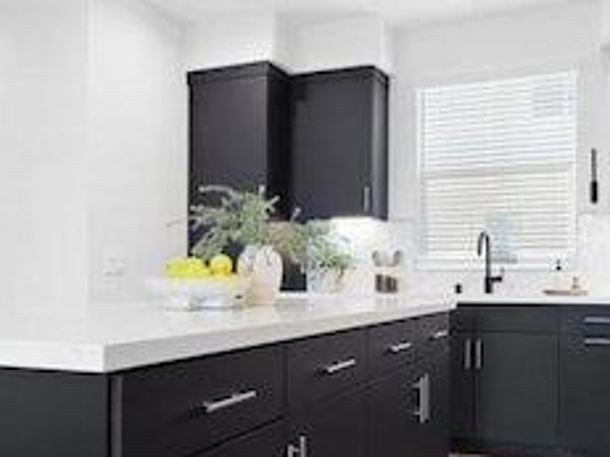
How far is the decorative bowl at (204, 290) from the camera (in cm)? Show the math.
Opposite edges: (148, 291), (247, 289)
Actual span ≈ 27.9 cm
Apparent span = sqrt((247 - 148)^2 + (291 - 289)^2) = 99 px
Focal length ≈ 700 px
Distance from the camera = focal length * actual span / apparent span = 700 * 27.9 / 99 = 197.3 cm
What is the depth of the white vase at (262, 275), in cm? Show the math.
Opposite edges: (259, 244), (259, 305)
Actual span ≈ 20.2 cm
Apparent span = 305 - 244 = 61 px
Distance from the camera = focal length * actual span / apparent span = 700 * 20.2 / 61 = 231.8 cm
